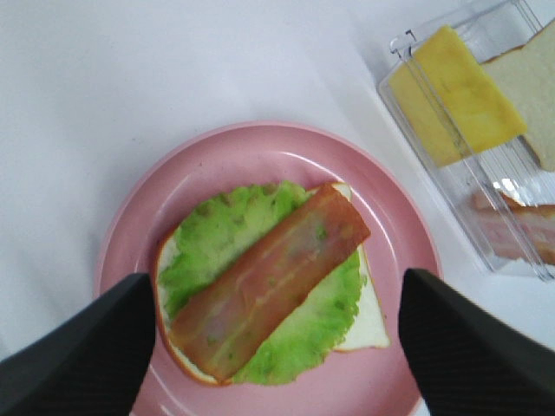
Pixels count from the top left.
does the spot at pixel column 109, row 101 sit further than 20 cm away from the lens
Yes.
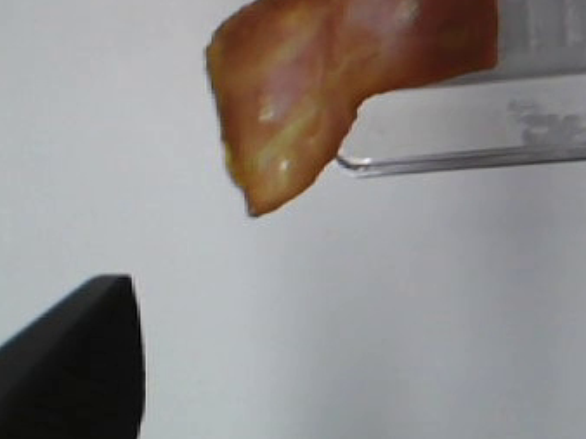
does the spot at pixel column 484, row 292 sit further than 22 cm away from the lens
Yes.
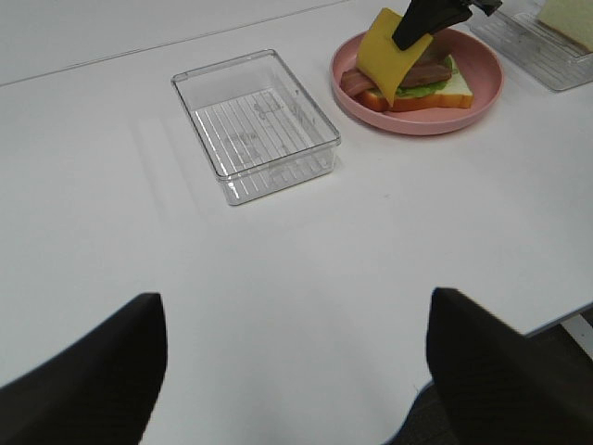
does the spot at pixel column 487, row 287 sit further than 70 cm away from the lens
No.
